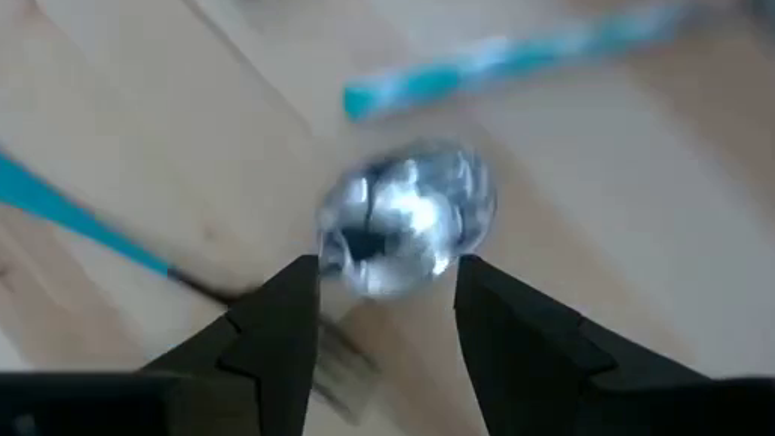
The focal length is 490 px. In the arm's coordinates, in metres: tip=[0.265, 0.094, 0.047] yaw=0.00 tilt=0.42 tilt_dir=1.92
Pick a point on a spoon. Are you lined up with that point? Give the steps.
Spoon: at (404, 213)
Spot straight below the gripper: (399, 257)
Offset right in the image ≈ 0.002 m
Offset up in the image ≈ 0.013 m
Image right, in the arm's axes = (cos(yaw), sin(yaw)) = (cos(0.00), sin(0.00)) = (1.000, 0.000)
Image up, in the arm's axes = (-sin(yaw), cos(yaw)) = (0.000, 1.000)
Move = offset right * image right + offset up * image up = 0.002 * (1.000, 0.000) + 0.013 * (0.000, 1.000) = (0.002, 0.013) m
Goal = tip + move = (0.265, 0.094) + (0.002, 0.013) = (0.267, 0.107) m
Length of the move = sqrt(0.002^2 + 0.013^2) = 0.013 m
Lined up (within 0.02 m)? 0.013 < 0.02, so yes
